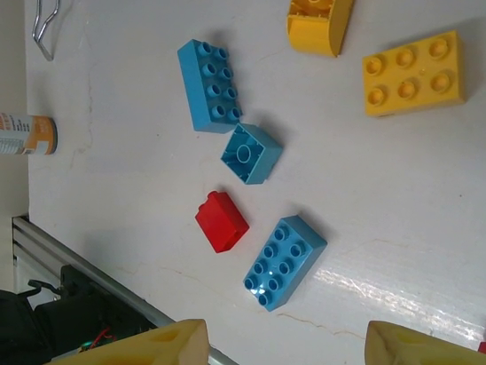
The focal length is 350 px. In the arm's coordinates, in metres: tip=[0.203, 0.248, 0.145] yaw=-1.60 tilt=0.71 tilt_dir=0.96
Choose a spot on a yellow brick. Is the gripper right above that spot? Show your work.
Yellow brick: pixel (412, 74)
Spot straight below the gripper: (420, 253)
Offset right in the picture ≈ -0.002 m
Offset up in the picture ≈ 0.095 m
Picture right, in the arm's axes = (cos(yaw), sin(yaw)) = (cos(-1.60), sin(-1.60)) = (-0.029, -1.000)
Picture up, in the arm's axes = (-sin(yaw), cos(yaw)) = (1.000, -0.029)
Move = offset right · picture right + offset up · picture up = -0.002 · (-0.029, -1.000) + 0.095 · (1.000, -0.029) = (0.095, -0.001) m
Target = tip + move = (0.203, 0.248) + (0.095, -0.001) = (0.298, 0.247) m
Length of the move = √(0.095² + (-0.001)²) = 0.095 m
Lined up (within 0.02 m)? 0.095 ≥ 0.02, so no
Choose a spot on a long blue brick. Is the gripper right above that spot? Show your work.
Long blue brick: pixel (210, 85)
Spot straight below the gripper: (420, 253)
Offset right in the picture ≈ -0.142 m
Offset up in the picture ≈ 0.109 m
Picture right, in the arm's axes = (cos(yaw), sin(yaw)) = (cos(-1.60), sin(-1.60)) = (-0.029, -1.000)
Picture up, in the arm's axes = (-sin(yaw), cos(yaw)) = (1.000, -0.029)
Move = offset right · picture right + offset up · picture up = -0.142 · (-0.029, -1.000) + 0.109 · (1.000, -0.029) = (0.113, 0.139) m
Target = tip + move = (0.203, 0.248) + (0.113, 0.139) = (0.316, 0.387) m
Length of the move = √(0.113² + 0.139²) = 0.179 m
Lined up (within 0.02 m)? 0.179 ≥ 0.02, so no
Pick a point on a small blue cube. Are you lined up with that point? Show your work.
Small blue cube: pixel (253, 153)
Spot straight below the gripper: (420, 253)
Offset right in the picture ≈ -0.110 m
Offset up in the picture ≈ 0.060 m
Picture right, in the arm's axes = (cos(yaw), sin(yaw)) = (cos(-1.60), sin(-1.60)) = (-0.029, -1.000)
Picture up, in the arm's axes = (-sin(yaw), cos(yaw)) = (1.000, -0.029)
Move = offset right · picture right + offset up · picture up = -0.110 · (-0.029, -1.000) + 0.060 · (1.000, -0.029) = (0.063, 0.108) m
Target = tip + move = (0.203, 0.248) + (0.063, 0.108) = (0.266, 0.356) m
Length of the move = √(0.063² + 0.108²) = 0.125 m
Lined up (within 0.02 m)? 0.125 ≥ 0.02, so no
